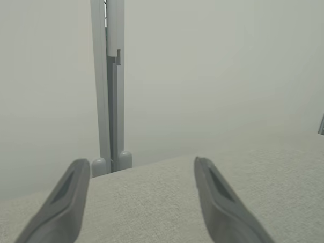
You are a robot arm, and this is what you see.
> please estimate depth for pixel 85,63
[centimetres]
56.6
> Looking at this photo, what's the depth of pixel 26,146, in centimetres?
54.7
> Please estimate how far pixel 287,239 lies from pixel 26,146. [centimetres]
51.1
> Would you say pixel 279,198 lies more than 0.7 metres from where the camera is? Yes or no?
no
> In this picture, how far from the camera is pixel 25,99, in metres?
0.518
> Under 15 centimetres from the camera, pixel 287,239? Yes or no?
no
